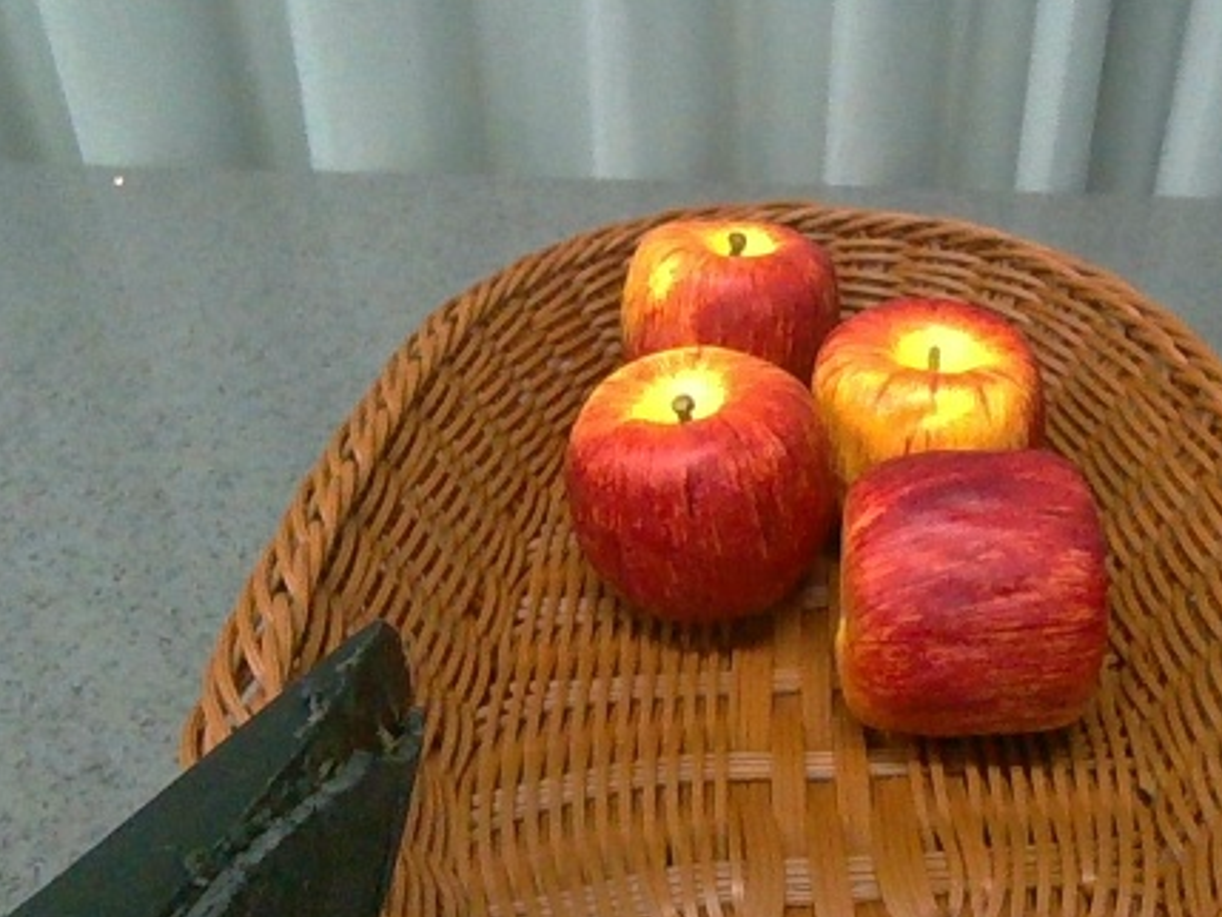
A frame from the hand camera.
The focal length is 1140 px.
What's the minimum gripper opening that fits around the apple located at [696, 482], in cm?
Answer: 6.6 cm.
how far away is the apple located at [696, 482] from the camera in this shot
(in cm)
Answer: 27.4 cm.
